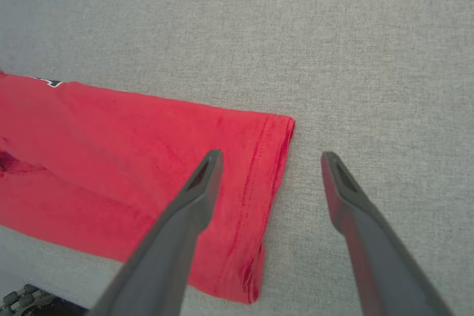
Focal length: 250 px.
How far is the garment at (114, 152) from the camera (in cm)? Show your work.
True size: about 13.6 cm
Edges: (93, 254), (127, 93)
Size in the image = sqrt((127 - 93)^2 + (254 - 93)^2) = 165 px
Depth = focal length * true size / size in the image = 250 * 13.6 / 165 = 20.6 cm
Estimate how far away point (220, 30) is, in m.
0.218
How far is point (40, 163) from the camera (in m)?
0.219
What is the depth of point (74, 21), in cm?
27.4
